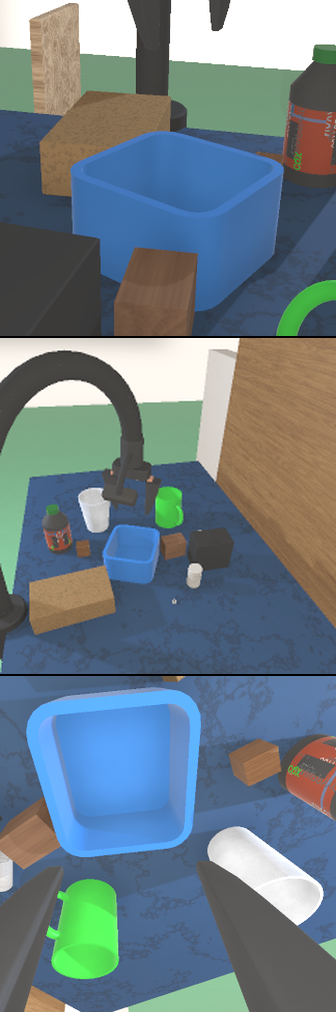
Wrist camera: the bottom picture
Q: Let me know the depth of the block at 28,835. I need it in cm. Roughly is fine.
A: 22 centimeters
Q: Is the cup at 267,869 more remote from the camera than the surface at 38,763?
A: yes
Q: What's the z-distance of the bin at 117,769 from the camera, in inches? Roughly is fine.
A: 10 inches
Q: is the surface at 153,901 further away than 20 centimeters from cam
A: yes
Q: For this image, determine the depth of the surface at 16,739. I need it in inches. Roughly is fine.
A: 8 inches
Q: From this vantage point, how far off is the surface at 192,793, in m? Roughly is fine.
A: 0.21 meters
